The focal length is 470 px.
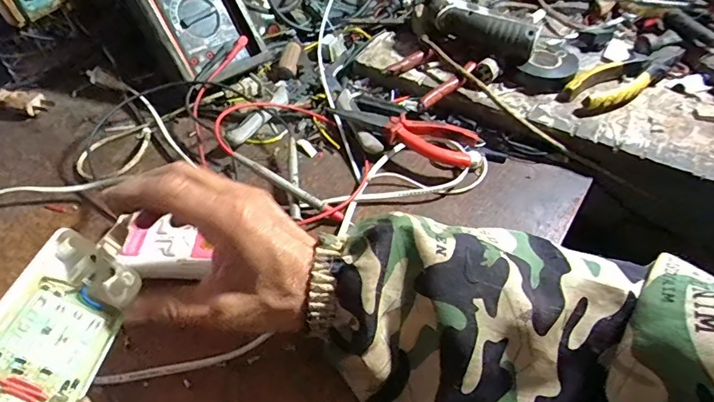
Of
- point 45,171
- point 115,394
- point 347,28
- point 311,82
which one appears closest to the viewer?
point 115,394

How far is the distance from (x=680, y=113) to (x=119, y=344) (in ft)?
1.846

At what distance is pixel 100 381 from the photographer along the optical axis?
31.5 cm

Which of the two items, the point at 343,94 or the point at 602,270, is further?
the point at 343,94

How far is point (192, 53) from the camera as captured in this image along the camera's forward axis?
511mm

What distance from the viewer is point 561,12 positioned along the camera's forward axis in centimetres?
62.9

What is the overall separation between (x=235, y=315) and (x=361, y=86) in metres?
0.356

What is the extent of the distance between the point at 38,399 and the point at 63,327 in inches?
1.62

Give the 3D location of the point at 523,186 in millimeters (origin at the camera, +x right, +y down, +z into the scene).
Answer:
(164, -14, 460)

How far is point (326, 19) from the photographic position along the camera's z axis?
0.604m

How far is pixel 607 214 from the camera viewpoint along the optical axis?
0.482m

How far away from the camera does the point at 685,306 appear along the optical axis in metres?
0.275

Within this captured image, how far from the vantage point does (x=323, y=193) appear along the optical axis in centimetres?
44.6

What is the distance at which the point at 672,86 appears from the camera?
1.678ft

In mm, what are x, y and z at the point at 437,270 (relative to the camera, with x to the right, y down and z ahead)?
(50, 43, 287)

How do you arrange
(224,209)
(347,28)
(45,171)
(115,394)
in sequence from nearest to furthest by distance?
(224,209) < (115,394) < (45,171) < (347,28)

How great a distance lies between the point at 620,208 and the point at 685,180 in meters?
0.061

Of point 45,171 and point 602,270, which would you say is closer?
point 602,270

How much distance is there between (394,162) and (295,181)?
0.108 meters

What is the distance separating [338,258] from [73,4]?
475 millimetres

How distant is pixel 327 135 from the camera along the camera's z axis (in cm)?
48.9

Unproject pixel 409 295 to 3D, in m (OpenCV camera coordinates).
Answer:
(0.033, 0.059, 0.289)

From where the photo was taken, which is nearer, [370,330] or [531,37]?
[370,330]
